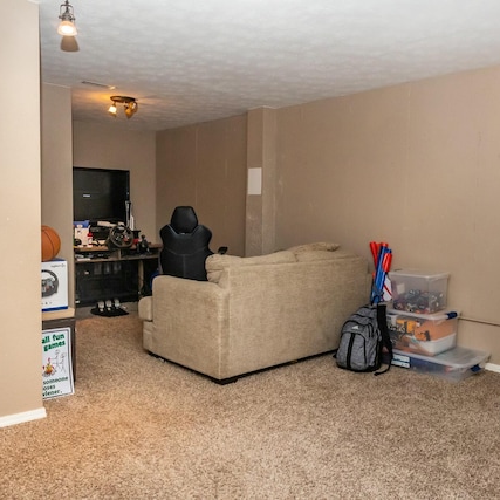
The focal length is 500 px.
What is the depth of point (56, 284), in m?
3.424
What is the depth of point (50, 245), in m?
3.531
